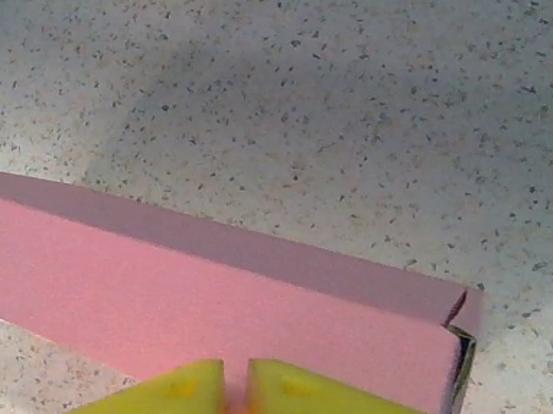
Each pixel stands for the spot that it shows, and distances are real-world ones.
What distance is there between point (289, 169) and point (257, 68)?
About 5 cm
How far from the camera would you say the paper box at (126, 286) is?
About 13 cm
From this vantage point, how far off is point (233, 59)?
About 26 cm
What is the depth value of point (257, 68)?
About 26 cm
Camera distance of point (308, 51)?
About 25 cm
